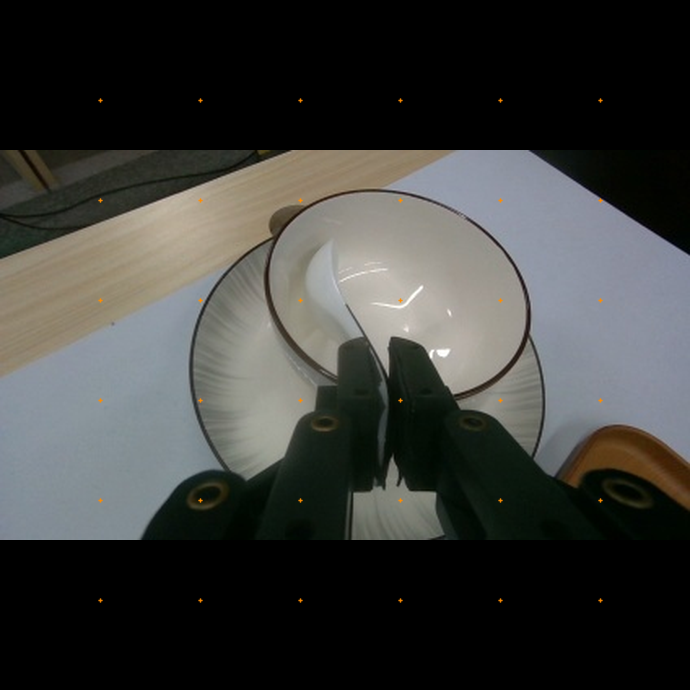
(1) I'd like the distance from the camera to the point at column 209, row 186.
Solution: Roughly 29 centimetres.
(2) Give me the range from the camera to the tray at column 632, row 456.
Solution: Roughly 20 centimetres from the viewpoint.
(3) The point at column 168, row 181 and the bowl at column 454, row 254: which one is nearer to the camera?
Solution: The bowl at column 454, row 254 is nearer the lens.
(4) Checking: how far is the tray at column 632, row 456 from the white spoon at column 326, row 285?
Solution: Best guess: 20 centimetres.
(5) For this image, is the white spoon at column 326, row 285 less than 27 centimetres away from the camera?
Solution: yes
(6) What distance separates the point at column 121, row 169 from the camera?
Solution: Approximately 121 centimetres.
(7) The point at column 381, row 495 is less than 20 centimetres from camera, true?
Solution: yes
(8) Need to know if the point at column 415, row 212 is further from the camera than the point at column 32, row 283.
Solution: no
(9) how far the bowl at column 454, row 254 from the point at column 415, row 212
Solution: Looks like 3 centimetres.
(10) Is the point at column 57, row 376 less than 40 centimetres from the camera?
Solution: yes
